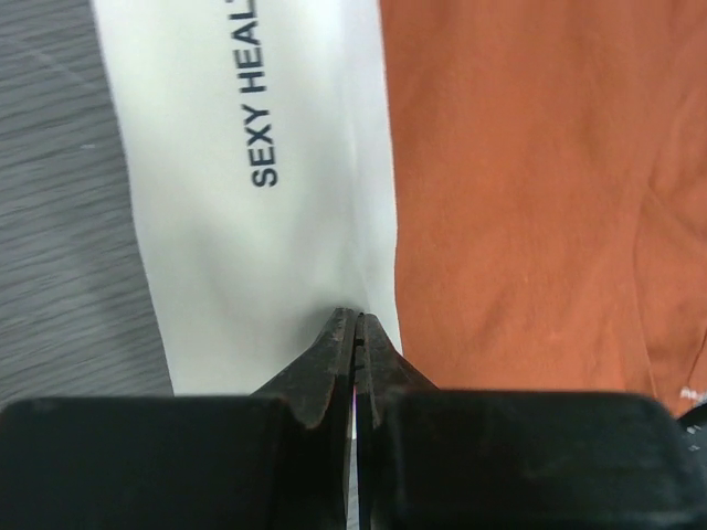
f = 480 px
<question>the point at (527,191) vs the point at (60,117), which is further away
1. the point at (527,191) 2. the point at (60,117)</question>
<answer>1</answer>
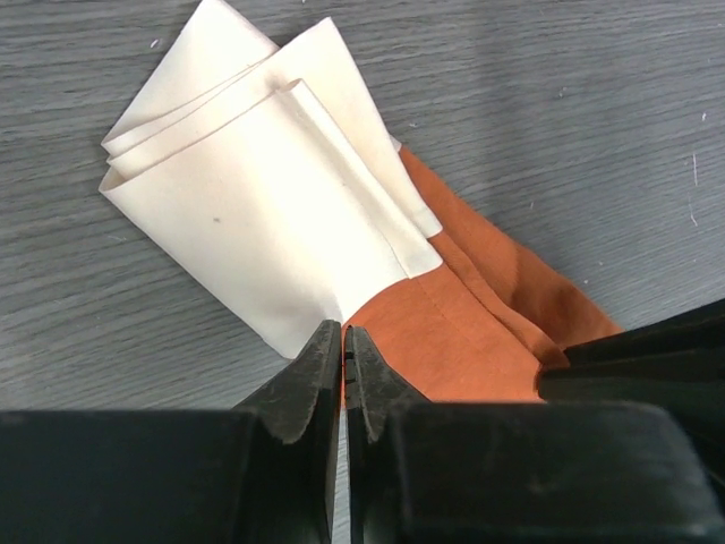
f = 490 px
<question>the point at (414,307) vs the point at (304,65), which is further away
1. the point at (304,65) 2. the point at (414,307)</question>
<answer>2</answer>
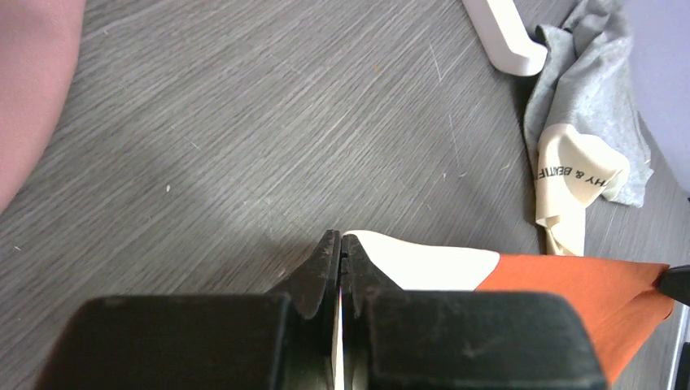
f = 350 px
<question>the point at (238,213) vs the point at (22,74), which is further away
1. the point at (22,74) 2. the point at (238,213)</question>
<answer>2</answer>
